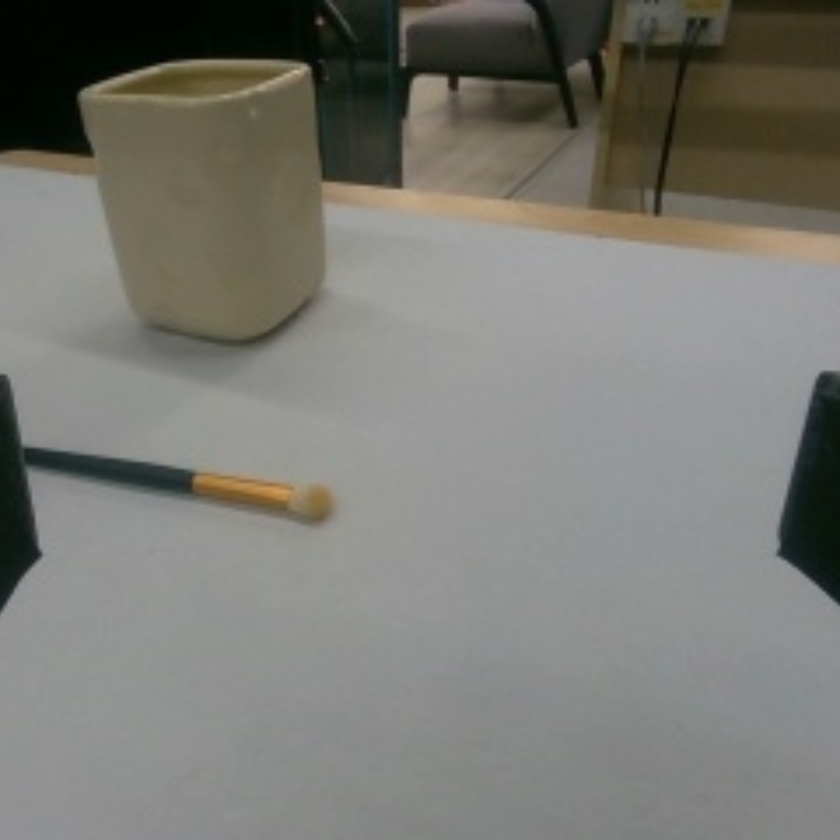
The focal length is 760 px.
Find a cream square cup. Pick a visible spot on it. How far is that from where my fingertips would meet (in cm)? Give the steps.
Where the fingertips would meet: pixel (412, 463), depth ≈ 11.2 cm
Cream square cup: pixel (208, 197), depth ≈ 30.7 cm
Forward = object depth - fingertip depth = 30.7 - 11.2 = 19.5 cm
Right of the fingertips ≈ -6.7 cm
Down from the fingertips ≈ -9.6 cm
Distance = √(forward² + right² + down²) = √(19.5² + (-6.7)² + (-9.6)²) = 22.7 cm
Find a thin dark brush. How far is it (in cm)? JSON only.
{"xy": [176, 481], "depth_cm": 26.5}
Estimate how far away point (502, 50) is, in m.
3.18
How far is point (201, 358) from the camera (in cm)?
34.4
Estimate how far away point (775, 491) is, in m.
0.24
